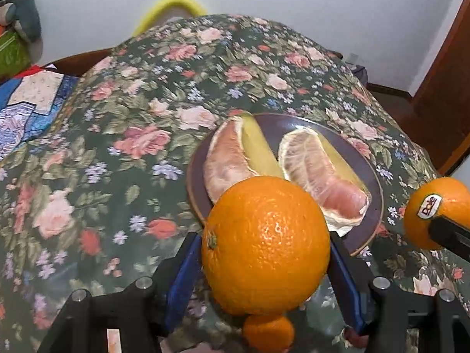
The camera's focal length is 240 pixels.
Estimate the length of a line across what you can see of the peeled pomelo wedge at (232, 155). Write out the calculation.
Physical span ≈ 6.3 cm
Edges: (203, 167), (267, 143)
Span in pixels = sqrt((267 - 203)^2 + (167 - 143)^2) = 68 px
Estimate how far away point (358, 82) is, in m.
0.50
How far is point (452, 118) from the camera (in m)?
1.52
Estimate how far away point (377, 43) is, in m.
1.50
